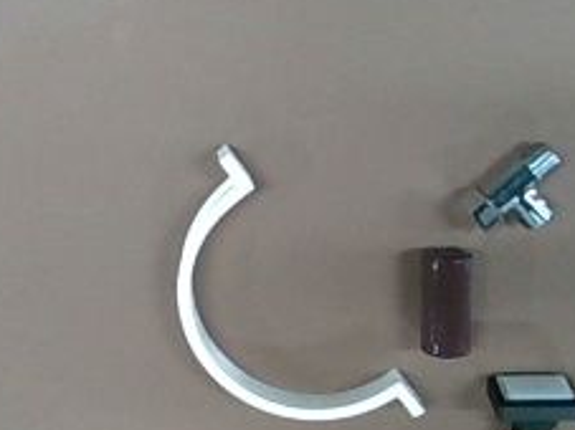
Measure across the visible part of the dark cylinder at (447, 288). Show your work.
Physical size ≈ 6.5 cm
Edge pixels: (447, 249), (447, 357)
Size in pixels = 357 − 249 = 108 px
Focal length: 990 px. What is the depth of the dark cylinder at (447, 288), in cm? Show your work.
Distance = focal length × physical size / size in pixels = 990 × 6.5 / 108 = 59.6 cm
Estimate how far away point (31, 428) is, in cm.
63.7
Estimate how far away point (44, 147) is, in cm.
59.5
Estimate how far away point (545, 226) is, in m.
0.58
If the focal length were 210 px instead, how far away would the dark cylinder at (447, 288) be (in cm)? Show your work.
Distance = focal length × physical size / size in pixels = 210 × 6.5 / 108 = 12.6 cm
